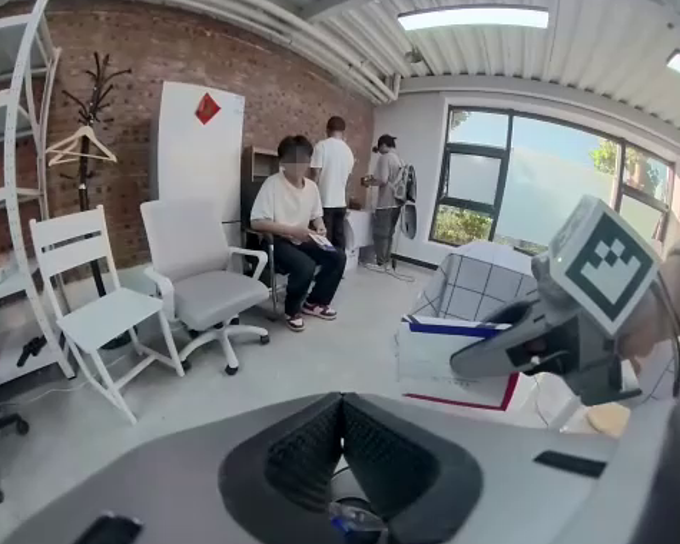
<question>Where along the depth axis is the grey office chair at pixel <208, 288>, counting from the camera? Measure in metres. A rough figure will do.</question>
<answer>1.0</answer>
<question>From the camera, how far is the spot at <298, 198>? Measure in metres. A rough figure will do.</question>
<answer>1.4</answer>
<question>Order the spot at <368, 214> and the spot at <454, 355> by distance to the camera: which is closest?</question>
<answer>spot at <454, 355></answer>
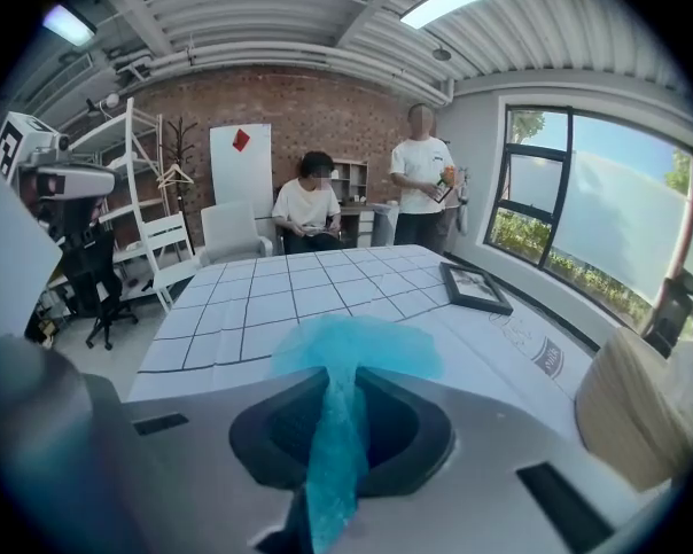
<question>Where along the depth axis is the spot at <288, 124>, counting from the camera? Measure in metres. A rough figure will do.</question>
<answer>1.6</answer>
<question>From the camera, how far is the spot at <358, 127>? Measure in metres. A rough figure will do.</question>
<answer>1.9</answer>
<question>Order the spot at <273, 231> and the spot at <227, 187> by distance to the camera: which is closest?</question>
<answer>spot at <227, 187></answer>
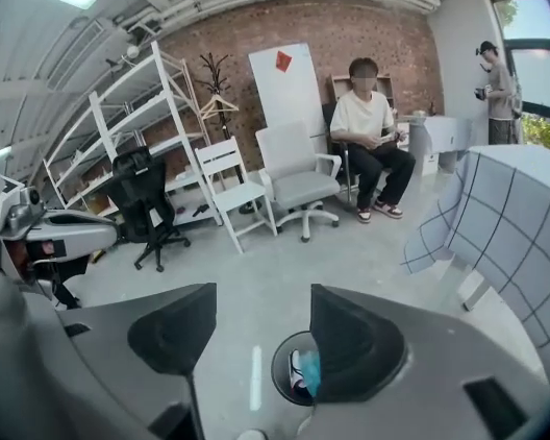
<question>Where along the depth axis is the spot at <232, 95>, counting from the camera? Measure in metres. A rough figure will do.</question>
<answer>1.5</answer>
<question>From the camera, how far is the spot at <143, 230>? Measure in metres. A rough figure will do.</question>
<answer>1.1</answer>
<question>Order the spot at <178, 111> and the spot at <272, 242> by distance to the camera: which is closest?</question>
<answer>spot at <272, 242></answer>
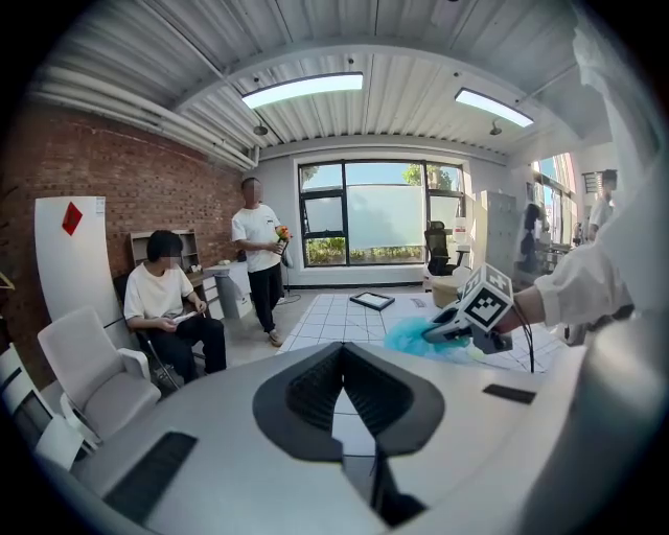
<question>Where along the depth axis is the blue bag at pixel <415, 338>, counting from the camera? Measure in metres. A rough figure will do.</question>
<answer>0.3</answer>
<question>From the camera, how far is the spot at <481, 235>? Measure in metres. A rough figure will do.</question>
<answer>2.3</answer>
